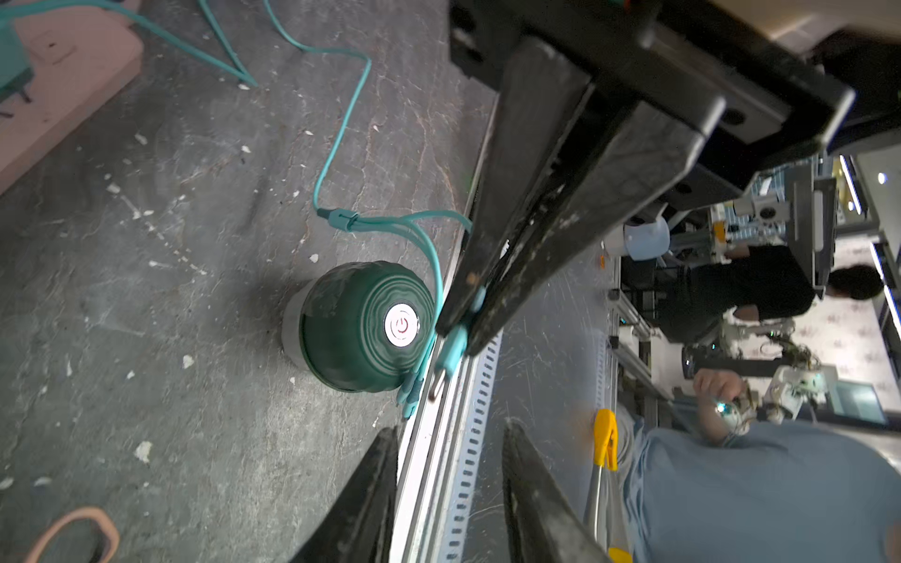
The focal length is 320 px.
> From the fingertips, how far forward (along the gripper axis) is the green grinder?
Around 91 mm to go.
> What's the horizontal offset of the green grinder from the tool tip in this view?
About 54 mm to the left.
